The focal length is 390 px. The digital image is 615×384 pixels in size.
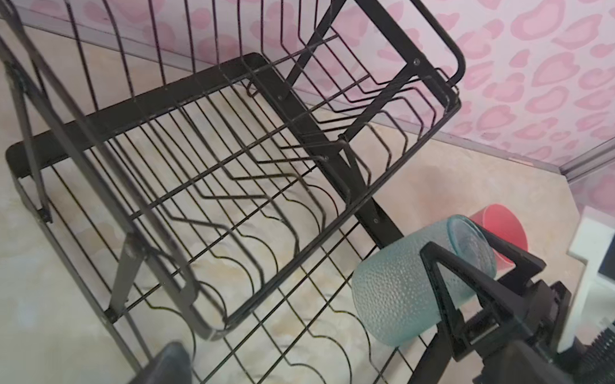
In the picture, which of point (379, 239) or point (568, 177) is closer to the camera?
point (379, 239)

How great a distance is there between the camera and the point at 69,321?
374 millimetres

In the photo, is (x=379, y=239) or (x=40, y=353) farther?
(x=379, y=239)

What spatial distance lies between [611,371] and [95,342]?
40.4 centimetres

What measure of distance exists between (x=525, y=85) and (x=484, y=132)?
5.31 inches

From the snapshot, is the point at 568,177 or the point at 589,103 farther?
the point at 568,177

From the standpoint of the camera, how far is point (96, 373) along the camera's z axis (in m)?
0.369

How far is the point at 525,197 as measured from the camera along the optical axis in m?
0.715

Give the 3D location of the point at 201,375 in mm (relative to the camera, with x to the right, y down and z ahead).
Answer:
(-93, 152, 379)

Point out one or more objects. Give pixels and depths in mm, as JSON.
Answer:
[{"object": "frosted blue-grey plastic tumbler", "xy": [402, 286], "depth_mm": 341}]

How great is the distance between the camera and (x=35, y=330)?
0.363 metres

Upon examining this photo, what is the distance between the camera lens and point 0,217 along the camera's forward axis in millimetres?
381

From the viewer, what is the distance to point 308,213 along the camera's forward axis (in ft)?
1.604

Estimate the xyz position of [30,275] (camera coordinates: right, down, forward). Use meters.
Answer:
(-0.242, 0.066, 0.375)

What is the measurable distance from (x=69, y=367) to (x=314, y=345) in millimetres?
218

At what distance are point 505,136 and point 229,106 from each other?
1.794ft

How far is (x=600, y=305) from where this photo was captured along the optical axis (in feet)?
0.811

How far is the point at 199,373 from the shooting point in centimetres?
37.8
